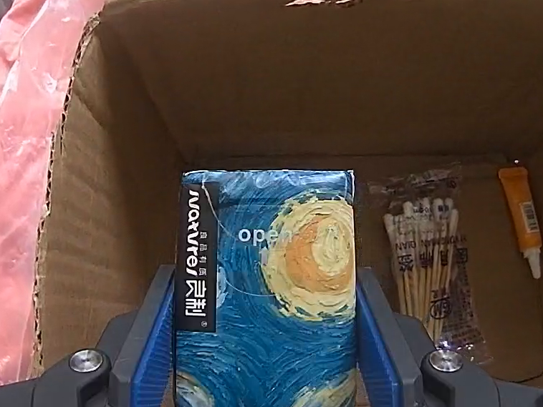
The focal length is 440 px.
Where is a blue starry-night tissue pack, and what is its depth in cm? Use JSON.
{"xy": [267, 272], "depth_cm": 10.2}
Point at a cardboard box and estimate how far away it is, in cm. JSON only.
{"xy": [387, 71], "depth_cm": 18.2}
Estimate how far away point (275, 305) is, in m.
0.099
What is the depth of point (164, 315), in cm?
9.5
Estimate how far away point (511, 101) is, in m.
0.205
